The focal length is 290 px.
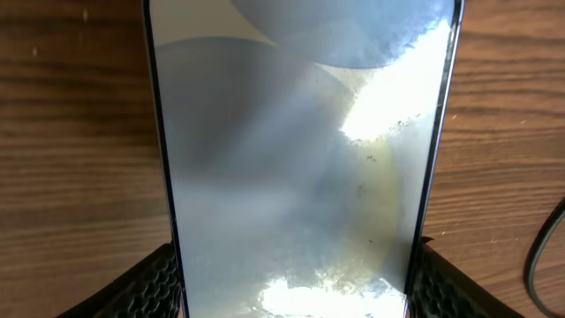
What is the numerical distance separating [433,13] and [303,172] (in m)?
0.051

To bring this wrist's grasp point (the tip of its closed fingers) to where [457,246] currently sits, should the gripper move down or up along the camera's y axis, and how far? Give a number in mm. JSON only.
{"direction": "down", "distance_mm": 21}

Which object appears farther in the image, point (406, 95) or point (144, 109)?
point (144, 109)

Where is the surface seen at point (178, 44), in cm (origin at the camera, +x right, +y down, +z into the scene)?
(-2.6, -2.9, 7.1)

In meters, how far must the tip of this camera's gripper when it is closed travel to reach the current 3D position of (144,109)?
0.071

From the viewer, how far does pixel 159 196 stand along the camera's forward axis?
0.121m

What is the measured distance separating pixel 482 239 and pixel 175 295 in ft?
0.611

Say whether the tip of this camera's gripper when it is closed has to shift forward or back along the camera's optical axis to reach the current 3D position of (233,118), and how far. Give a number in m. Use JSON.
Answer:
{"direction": "back", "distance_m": 0.018}

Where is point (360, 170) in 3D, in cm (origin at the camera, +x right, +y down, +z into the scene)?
(2.2, 0.3, 8.1)

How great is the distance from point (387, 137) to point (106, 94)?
0.303ft

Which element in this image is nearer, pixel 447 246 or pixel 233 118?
pixel 233 118

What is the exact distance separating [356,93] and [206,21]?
0.042 meters

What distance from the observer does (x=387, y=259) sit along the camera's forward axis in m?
0.089

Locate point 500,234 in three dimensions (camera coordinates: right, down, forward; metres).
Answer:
(0.139, 0.048, 0.182)

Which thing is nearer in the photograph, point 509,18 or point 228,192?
point 228,192

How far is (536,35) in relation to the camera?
117 mm

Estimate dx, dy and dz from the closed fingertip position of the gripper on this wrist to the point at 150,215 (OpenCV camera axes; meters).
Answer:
(-0.057, -0.009, 0.029)

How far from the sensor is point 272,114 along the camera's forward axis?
0.077m

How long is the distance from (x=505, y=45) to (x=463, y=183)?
0.069 meters

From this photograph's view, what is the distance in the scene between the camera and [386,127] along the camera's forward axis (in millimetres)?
78

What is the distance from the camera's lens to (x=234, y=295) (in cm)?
9.4

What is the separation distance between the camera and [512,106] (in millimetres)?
133

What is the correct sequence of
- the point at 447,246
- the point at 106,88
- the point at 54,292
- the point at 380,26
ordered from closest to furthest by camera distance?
the point at 380,26 → the point at 106,88 → the point at 54,292 → the point at 447,246

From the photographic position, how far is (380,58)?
7.2 centimetres

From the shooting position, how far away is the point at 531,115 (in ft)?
0.453

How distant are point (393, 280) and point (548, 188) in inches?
5.76

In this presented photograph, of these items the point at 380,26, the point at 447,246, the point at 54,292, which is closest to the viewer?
the point at 380,26
